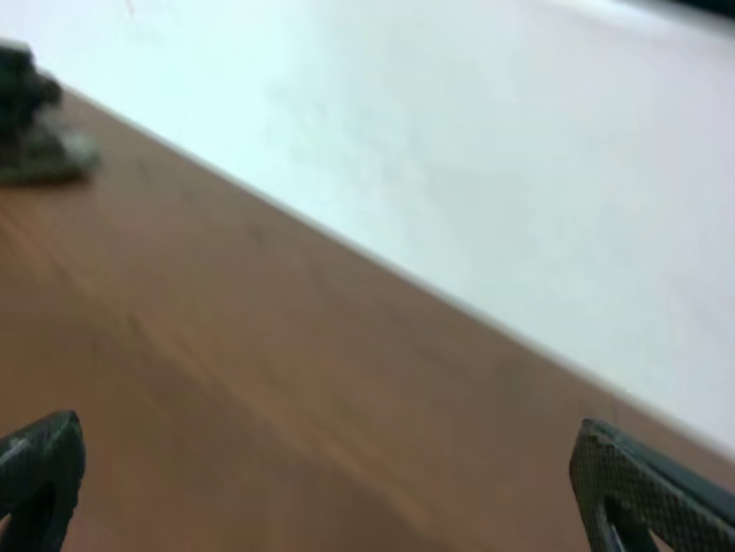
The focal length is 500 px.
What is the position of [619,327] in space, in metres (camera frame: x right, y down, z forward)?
(0.288, 0.059, 0.594)

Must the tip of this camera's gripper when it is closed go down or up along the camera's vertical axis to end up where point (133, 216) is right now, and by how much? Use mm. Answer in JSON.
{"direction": "up", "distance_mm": 100}

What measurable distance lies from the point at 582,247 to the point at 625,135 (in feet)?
0.41

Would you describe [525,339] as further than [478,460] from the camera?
Yes

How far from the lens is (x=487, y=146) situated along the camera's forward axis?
589mm

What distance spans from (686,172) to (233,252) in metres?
0.48

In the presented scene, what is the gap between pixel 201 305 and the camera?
0.45m

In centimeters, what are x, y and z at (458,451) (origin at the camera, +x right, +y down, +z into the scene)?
(7.4, 14.4, 41.6)

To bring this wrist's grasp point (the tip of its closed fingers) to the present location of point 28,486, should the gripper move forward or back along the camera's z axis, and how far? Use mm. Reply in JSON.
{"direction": "back", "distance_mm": 20}

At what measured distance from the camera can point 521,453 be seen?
44.7 cm

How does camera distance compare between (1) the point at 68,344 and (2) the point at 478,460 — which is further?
(2) the point at 478,460

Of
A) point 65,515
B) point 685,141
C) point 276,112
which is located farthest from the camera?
point 276,112

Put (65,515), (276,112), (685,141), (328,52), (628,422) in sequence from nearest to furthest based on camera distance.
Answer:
(65,515) → (685,141) → (628,422) → (328,52) → (276,112)

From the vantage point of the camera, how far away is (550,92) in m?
0.55

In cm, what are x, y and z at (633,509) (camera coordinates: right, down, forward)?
(4.2, 3.7, 8.2)

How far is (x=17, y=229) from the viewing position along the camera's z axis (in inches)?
17.09

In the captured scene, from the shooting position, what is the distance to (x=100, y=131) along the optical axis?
0.70 meters

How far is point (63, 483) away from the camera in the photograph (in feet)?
0.28

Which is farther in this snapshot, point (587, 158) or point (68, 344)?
point (587, 158)

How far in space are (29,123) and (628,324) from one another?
71.5cm

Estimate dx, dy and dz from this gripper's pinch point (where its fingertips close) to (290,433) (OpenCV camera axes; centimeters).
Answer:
(-4.9, 8.1, 26.7)

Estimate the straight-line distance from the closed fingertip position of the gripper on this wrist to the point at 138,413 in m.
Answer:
0.28

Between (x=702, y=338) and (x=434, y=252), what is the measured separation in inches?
12.06

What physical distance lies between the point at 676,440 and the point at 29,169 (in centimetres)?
76.0

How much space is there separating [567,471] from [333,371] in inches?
8.77

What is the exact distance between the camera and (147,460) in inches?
11.69

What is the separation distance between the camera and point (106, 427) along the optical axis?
0.30m
